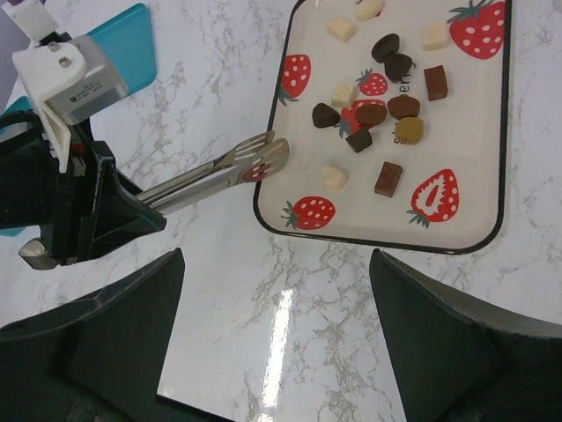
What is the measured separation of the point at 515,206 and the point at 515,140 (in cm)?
7.1

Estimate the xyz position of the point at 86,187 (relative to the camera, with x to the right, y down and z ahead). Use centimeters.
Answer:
(-13.3, -1.6, 23.3)

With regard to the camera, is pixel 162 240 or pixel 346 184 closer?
pixel 346 184

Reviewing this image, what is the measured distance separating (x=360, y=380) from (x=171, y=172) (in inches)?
14.47

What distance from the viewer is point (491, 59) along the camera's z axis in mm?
380

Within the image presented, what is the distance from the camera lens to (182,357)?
421mm

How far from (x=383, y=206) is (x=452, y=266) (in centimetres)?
9.2

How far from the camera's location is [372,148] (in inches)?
15.83

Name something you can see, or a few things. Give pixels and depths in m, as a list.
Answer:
- chocolate [371,114]: 0.398 m

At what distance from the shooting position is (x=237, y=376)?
39.1 centimetres

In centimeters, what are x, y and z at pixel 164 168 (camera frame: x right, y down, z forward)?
(-17.3, -6.3, 51.0)

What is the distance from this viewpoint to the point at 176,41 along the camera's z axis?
57.6cm

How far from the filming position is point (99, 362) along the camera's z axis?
80 mm

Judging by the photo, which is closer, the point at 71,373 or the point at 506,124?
the point at 71,373

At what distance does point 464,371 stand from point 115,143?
1.960ft

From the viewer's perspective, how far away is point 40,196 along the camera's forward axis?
22.3cm

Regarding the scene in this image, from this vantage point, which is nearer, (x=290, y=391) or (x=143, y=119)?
(x=290, y=391)

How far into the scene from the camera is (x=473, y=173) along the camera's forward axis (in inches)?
14.01
